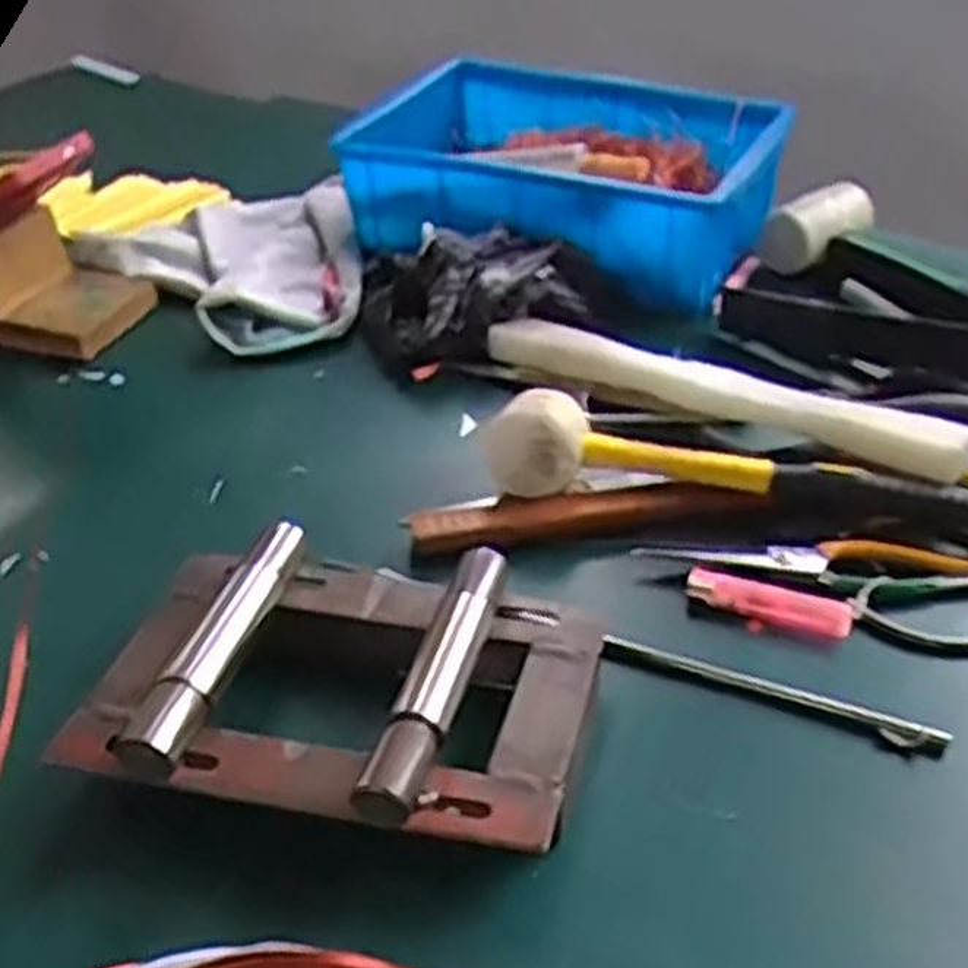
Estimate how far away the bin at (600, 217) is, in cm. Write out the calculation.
Edges: (330, 148), (768, 212)
True size ≈ 32.8 cm
Apparent size = √((768 − 330)² + (212 − 148)²) = 443 px
Focal length ≈ 1130 px
Distance = focal length × true size ÷ apparent size = 1130 × 32.8 ÷ 443 = 83.7 cm
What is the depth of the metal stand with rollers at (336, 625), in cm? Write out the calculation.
Edges: (128, 639), (588, 721)
True size ≈ 19.3 cm
Apparent size = √((588 − 128)² + (721 − 639)²) = 467 px
Distance = focal length × true size ÷ apparent size = 1130 × 19.3 ÷ 467 = 46.7 cm
